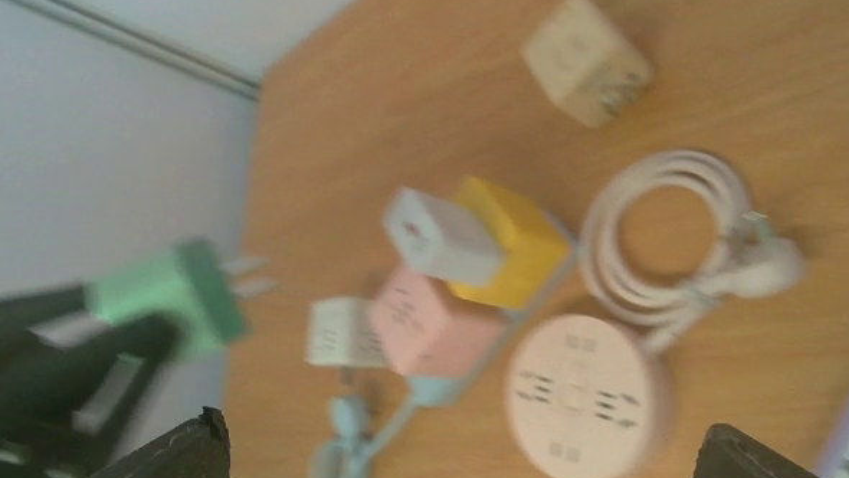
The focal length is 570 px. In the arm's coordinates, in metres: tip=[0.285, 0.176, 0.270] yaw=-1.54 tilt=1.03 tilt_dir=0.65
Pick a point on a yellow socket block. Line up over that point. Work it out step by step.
Yellow socket block: pixel (533, 242)
Where the gripper would land: (833, 442)
Error right in the picture ≈ -0.123 m
Error up in the picture ≈ 0.115 m
Picture right, in the arm's axes = (cos(yaw), sin(yaw)) = (cos(-1.54), sin(-1.54)) = (0.031, -1.000)
Picture up, in the arm's axes = (-sin(yaw), cos(yaw)) = (1.000, 0.031)
Move = error right · picture right + error up · picture up = -0.123 · (0.031, -1.000) + 0.115 · (1.000, 0.031) = (0.111, 0.127) m
Target = tip + move = (0.285, 0.176) + (0.111, 0.127) = (0.396, 0.303) m
Length of the move = √(0.111² + 0.127²) = 0.169 m
Lined up to begin with (within 0.02 m)? 0.169 ≥ 0.02, so no
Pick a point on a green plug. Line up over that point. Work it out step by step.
Green plug: pixel (177, 284)
Where the gripper would land: (833, 442)
Error right in the picture ≈ -0.143 m
Error up in the picture ≈ 0.056 m
Picture right, in the arm's axes = (cos(yaw), sin(yaw)) = (cos(-1.54), sin(-1.54)) = (0.031, -1.000)
Picture up, in the arm's axes = (-sin(yaw), cos(yaw)) = (1.000, 0.031)
Move = error right · picture right + error up · picture up = -0.143 · (0.031, -1.000) + 0.056 · (1.000, 0.031) = (0.052, 0.145) m
Target = tip + move = (0.285, 0.176) + (0.052, 0.145) = (0.337, 0.321) m
Length of the move = √(0.052² + 0.145²) = 0.154 m
Lined up to begin with (within 0.02 m)? 0.154 ≥ 0.02, so no
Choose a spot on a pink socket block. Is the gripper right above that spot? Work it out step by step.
Pink socket block: pixel (433, 334)
Where the gripper would land: (833, 442)
Error right in the picture ≈ -0.189 m
Error up in the picture ≈ 0.066 m
Picture right, in the arm's axes = (cos(yaw), sin(yaw)) = (cos(-1.54), sin(-1.54)) = (0.031, -1.000)
Picture up, in the arm's axes = (-sin(yaw), cos(yaw)) = (1.000, 0.031)
Move = error right · picture right + error up · picture up = -0.189 · (0.031, -1.000) + 0.066 · (1.000, 0.031) = (0.060, 0.191) m
Target = tip + move = (0.285, 0.176) + (0.060, 0.191) = (0.345, 0.367) m
Length of the move = √(0.060² + 0.191²) = 0.200 m
Lined up (within 0.02 m)? 0.200 ≥ 0.02, so no
